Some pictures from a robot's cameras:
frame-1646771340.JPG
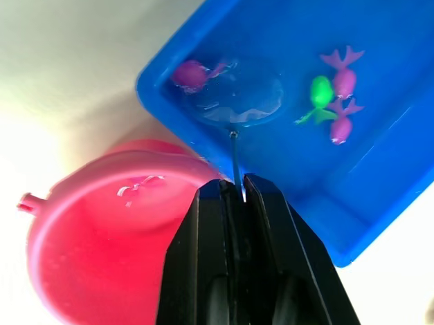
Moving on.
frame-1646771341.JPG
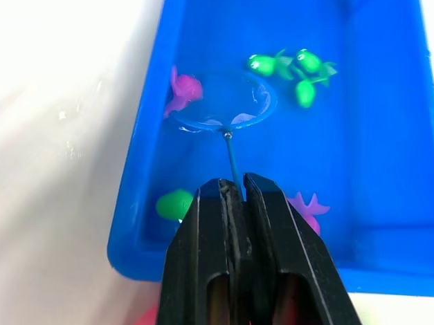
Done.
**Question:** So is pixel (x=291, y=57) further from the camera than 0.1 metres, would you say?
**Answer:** Yes

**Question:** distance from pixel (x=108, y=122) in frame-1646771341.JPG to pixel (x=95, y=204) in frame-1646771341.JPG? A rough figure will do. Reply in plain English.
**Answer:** Roughly 0.06 metres in a straight line.

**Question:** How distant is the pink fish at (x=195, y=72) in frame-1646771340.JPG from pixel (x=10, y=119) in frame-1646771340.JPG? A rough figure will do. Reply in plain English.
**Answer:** It's about 0.13 metres.

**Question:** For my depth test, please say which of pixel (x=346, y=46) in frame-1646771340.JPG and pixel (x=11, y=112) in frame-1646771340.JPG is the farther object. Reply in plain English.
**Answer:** I think pixel (x=346, y=46) in frame-1646771340.JPG.

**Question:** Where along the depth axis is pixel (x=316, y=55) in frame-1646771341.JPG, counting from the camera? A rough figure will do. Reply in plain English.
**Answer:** It's 0.23 metres away.

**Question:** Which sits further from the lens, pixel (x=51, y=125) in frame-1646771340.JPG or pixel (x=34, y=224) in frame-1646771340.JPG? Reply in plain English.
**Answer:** That's pixel (x=51, y=125) in frame-1646771340.JPG.

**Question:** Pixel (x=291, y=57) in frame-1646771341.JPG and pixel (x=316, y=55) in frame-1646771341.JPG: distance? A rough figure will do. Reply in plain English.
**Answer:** About 0.03 metres, straight-line.

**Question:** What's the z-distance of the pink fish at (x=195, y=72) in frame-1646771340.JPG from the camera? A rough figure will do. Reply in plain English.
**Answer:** It's 0.18 metres away.

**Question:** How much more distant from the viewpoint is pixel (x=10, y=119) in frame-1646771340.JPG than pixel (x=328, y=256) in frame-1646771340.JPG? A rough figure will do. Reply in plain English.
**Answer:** 0.12 metres farther.

